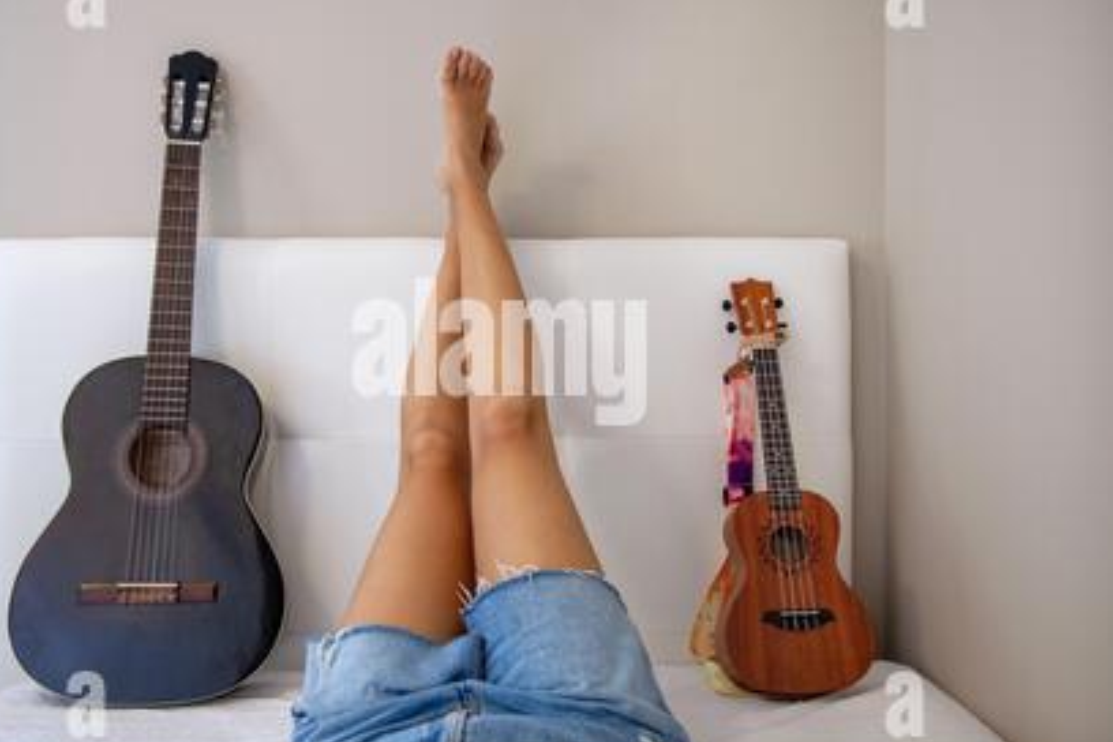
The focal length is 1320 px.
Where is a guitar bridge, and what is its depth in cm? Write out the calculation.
Location: (145, 593)
Endpoints: (77, 593), (216, 593)
Span in the image = 216 - 77 = 139 px
Actual span ≈ 20.1 cm
Distance from the camera = focal length * actual span / span in the image = 1320 * 20.1 / 139 = 190.9 cm
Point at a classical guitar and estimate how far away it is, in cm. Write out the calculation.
Location: (156, 489)
Endpoints: (135, 702), (195, 53)
Span in the image = sqrt((195 - 135)^2 + (702 - 53)^2) = 652 px
Actual span ≈ 95.4 cm
Distance from the camera = focal length * actual span / span in the image = 1320 * 95.4 / 652 = 193.1 cm
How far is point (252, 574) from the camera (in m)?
1.93
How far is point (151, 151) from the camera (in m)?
2.19
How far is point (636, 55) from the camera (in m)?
2.19
